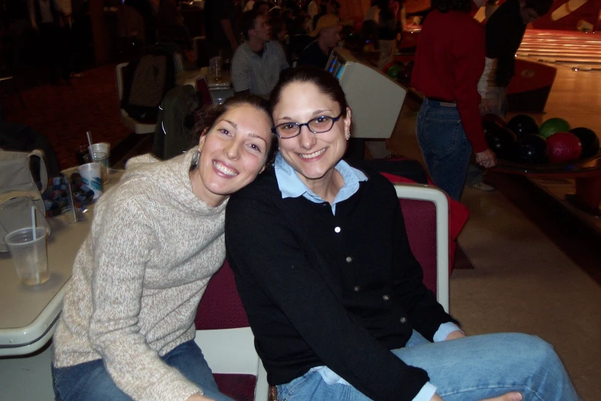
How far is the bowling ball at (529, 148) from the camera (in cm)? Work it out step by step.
Edge pixels: (516, 148), (546, 148)
Actual size ≈ 24.3 cm
Size in pixels = 546 - 516 = 30 px
Focal length ≈ 470 px
Depth = focal length × actual size / size in pixels = 470 × 24.3 / 30 = 380.7 cm
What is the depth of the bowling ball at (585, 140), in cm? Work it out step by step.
Edge pixels: (579, 127), (591, 156)
Actual size ≈ 26.3 cm
Size in pixels = √((591 - 579)² + (156 - 127)²) = 31 px
Depth = focal length × actual size / size in pixels = 470 × 26.3 / 31 = 398.7 cm
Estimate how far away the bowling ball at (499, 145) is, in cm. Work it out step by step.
Edge pixels: (500, 126), (501, 158)
Actual size ≈ 25.8 cm
Size in pixels = √((501 - 500)² + (158 - 126)²) = 32 px
Depth = focal length × actual size / size in pixels = 470 × 25.8 / 32 = 378.9 cm
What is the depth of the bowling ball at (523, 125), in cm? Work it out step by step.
Edge pixels: (507, 125), (538, 125)
Actual size ≈ 28.6 cm
Size in pixels = 538 - 507 = 31 px
Depth = focal length × actual size / size in pixels = 470 × 28.6 / 31 = 433.6 cm
